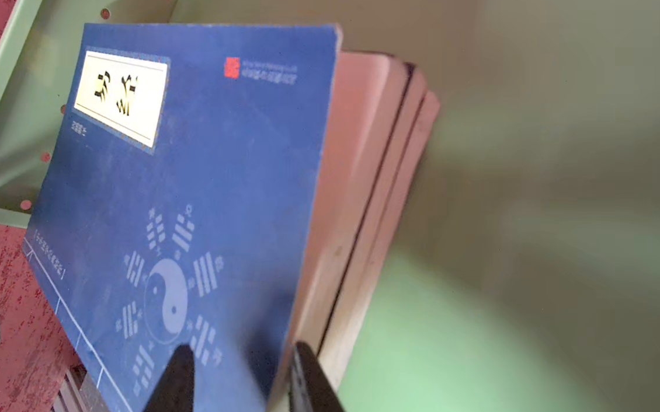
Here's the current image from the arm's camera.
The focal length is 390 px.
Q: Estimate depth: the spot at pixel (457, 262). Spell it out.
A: one hundred thirty-four millimetres
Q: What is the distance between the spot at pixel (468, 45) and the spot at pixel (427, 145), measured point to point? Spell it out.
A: thirty-three millimetres
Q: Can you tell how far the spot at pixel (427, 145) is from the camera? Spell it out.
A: one hundred forty-two millimetres
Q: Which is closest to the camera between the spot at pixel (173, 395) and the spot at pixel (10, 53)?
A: the spot at pixel (173, 395)
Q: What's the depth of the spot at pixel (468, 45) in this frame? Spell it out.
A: one hundred thirty-eight millimetres
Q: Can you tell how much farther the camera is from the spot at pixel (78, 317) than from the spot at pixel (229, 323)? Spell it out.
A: forty-eight millimetres
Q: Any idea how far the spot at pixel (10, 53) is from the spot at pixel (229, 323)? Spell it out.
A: one hundred eighty millimetres
